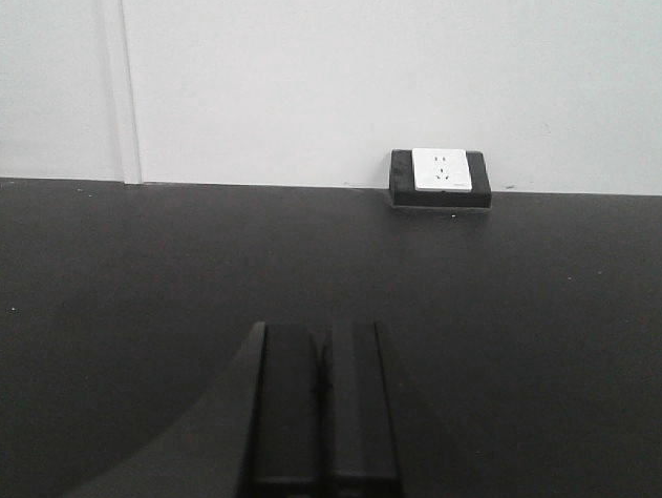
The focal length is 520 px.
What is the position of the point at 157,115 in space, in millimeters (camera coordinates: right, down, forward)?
(-277, -214, 815)

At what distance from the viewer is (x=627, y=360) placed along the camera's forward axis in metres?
0.44

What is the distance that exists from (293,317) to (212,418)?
395 mm

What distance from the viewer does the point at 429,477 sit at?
0.238 feet

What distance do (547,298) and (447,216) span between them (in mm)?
231

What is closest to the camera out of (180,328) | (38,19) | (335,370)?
(335,370)

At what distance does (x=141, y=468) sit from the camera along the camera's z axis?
69 mm

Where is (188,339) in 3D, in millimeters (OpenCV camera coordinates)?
(-121, 77, 440)

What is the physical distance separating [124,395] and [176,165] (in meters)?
0.54

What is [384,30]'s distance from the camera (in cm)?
75.3

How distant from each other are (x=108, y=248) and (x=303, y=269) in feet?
0.78

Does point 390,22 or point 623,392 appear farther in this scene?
point 390,22

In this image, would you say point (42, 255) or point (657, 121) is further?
point (657, 121)

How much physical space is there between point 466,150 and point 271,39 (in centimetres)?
34.8

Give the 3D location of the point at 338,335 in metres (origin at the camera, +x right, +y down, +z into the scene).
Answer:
(0.002, 0.018, 0.109)

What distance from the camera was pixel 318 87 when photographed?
0.79 m

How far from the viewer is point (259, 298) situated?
506 millimetres

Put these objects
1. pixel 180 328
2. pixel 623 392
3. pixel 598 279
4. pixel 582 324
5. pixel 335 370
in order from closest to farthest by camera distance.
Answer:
pixel 335 370 → pixel 623 392 → pixel 180 328 → pixel 582 324 → pixel 598 279

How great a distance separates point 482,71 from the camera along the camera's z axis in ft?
2.53

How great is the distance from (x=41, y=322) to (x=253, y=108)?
0.47 metres

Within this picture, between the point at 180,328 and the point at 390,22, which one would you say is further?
the point at 390,22

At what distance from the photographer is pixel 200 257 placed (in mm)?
590

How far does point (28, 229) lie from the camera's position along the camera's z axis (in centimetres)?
65.5
